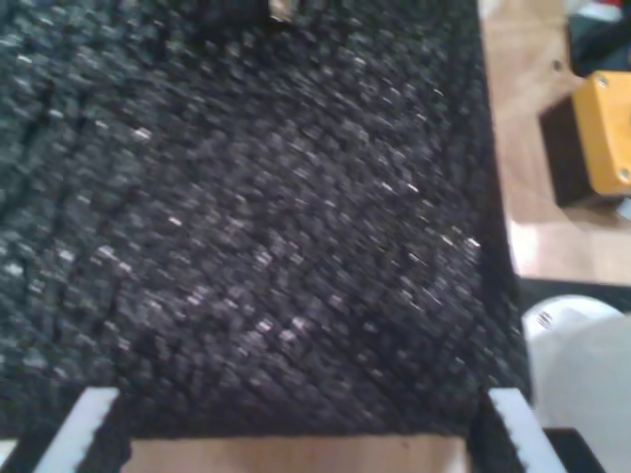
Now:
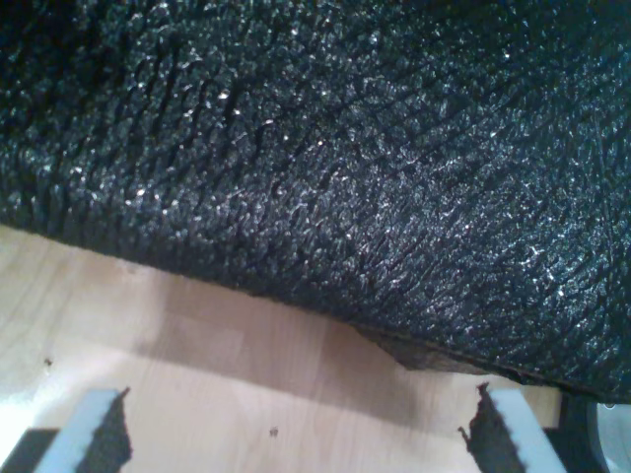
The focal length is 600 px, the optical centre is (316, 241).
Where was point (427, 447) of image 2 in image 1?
out of view
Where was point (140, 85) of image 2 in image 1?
out of view
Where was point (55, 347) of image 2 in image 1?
out of view
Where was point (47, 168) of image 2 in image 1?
out of view
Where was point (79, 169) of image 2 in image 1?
out of view
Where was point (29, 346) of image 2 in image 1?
out of view
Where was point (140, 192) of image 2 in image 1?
out of view
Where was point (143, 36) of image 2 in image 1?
out of view
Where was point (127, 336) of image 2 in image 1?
out of view
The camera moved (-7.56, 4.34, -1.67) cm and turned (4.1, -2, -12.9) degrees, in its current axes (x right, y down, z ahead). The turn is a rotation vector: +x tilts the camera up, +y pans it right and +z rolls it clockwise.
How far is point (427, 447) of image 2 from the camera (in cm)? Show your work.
Match in image 1: out of view, so can't triangulate
Depth ~ 32.7 cm
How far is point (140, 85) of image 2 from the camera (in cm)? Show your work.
Match in image 1: out of view, so can't triangulate
Depth ~ 22.1 cm
